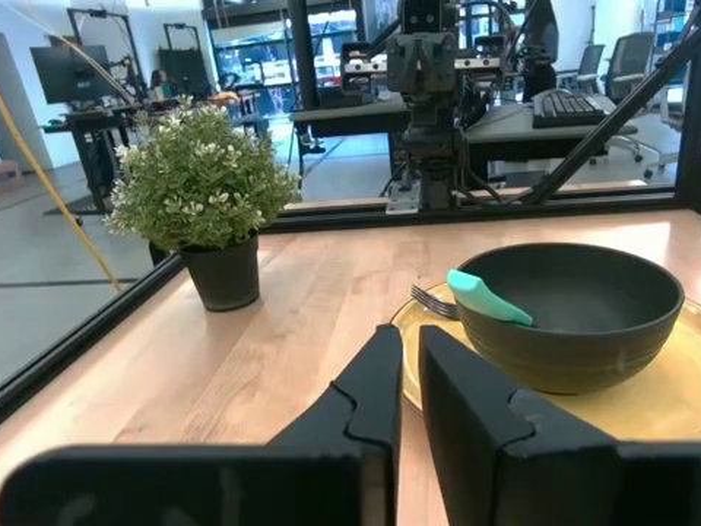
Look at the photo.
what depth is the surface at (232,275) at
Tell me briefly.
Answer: I'd say 51.7 cm.
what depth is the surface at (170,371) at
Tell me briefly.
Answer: I'd say 44.3 cm.
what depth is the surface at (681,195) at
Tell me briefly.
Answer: I'd say 66.5 cm.
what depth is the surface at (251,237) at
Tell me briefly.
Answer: I'd say 51.2 cm.
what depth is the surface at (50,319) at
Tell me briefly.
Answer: I'd say 267.5 cm.
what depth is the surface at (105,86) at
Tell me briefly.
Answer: I'd say 406.1 cm.
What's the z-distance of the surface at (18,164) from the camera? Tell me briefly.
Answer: About 586.1 cm from the camera.
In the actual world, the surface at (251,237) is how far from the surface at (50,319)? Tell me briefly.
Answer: Around 269.2 cm, point to point.
